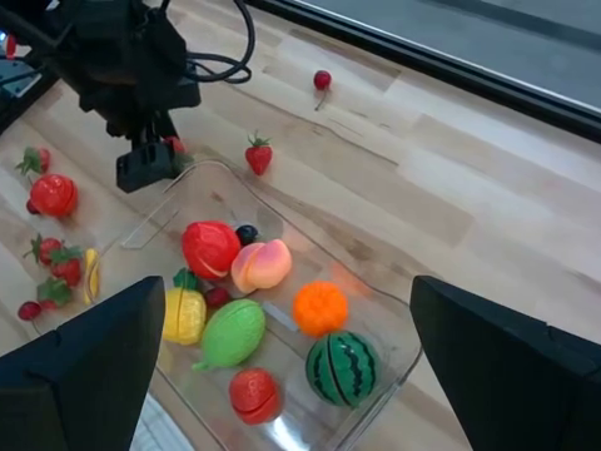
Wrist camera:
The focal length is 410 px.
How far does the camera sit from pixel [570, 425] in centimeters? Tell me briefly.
It's 6.6 centimetres away.

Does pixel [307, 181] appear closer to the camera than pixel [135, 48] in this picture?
No

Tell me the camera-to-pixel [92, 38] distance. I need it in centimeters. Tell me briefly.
It's roughly 29.9 centimetres from the lens.

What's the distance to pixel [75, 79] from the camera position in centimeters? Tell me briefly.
Around 34.5 centimetres.

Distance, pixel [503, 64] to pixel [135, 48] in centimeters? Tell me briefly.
roughly 161.5 centimetres

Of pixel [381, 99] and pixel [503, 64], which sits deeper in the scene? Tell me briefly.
Pixel [503, 64], I'd say.

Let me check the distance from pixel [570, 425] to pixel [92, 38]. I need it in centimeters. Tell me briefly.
About 35.5 centimetres.

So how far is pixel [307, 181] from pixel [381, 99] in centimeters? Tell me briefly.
approx 14.1 centimetres

